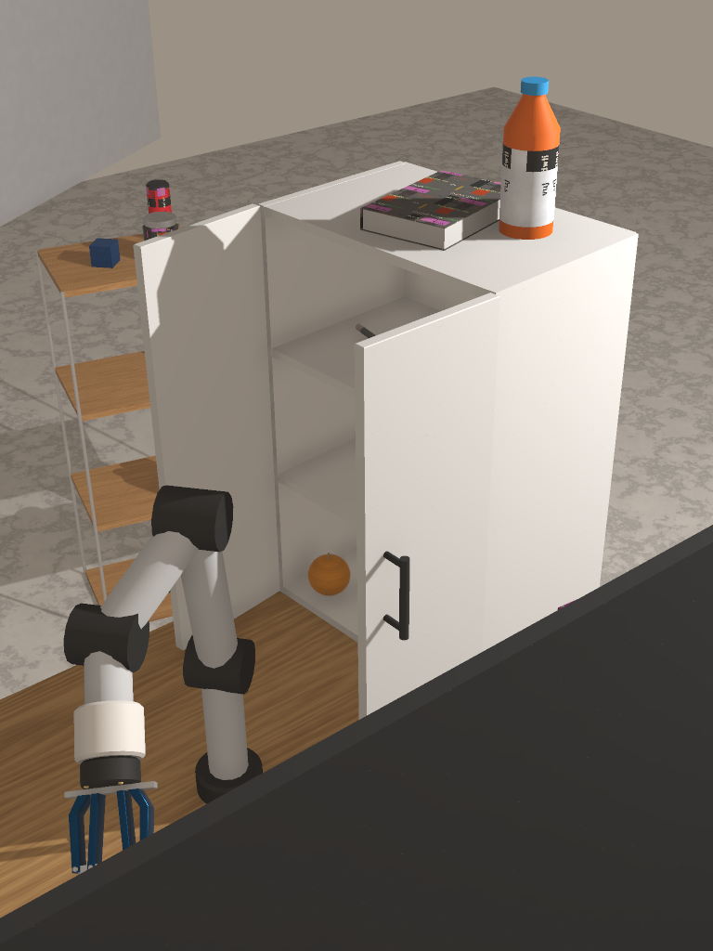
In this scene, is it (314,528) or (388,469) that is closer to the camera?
(388,469)

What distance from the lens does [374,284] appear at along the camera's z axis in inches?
68.69

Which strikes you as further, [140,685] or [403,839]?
[140,685]

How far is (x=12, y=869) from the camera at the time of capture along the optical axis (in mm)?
1420

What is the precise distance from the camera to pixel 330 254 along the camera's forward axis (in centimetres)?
166.5

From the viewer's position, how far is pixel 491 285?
133.4cm

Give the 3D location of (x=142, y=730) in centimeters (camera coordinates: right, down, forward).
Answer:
(-20.7, 24.7, 122.2)

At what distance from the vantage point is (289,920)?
105.3 cm

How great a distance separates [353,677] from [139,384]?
146.7 cm

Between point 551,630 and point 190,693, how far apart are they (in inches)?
26.98

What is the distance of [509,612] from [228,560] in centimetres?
41.0

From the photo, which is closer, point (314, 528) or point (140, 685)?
point (140, 685)

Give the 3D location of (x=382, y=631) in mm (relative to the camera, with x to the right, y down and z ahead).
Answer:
(28, 173, 1402)

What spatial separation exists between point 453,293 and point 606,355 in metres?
0.289

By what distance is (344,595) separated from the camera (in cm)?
183.4

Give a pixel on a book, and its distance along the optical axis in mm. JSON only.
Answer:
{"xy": [435, 210], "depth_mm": 1456}

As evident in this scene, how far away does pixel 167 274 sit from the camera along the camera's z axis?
1.484 m

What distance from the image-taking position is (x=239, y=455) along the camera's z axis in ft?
5.543
